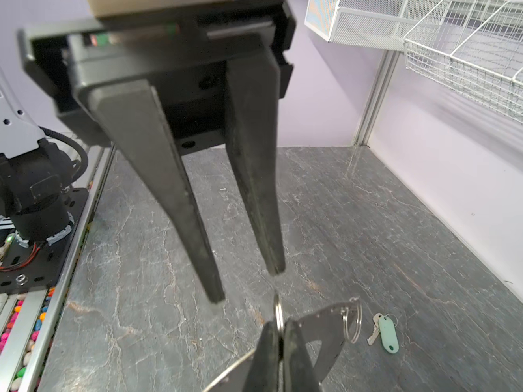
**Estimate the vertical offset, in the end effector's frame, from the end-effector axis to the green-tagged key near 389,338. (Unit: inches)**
down by 10.2

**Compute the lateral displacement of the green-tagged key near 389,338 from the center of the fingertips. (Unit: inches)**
right by 6.2

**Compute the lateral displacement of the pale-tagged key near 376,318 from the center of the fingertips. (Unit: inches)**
right by 5.8

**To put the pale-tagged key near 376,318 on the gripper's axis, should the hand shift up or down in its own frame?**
down

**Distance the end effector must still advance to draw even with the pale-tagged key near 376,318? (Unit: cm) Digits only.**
21.3

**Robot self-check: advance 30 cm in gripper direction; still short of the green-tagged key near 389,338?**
No

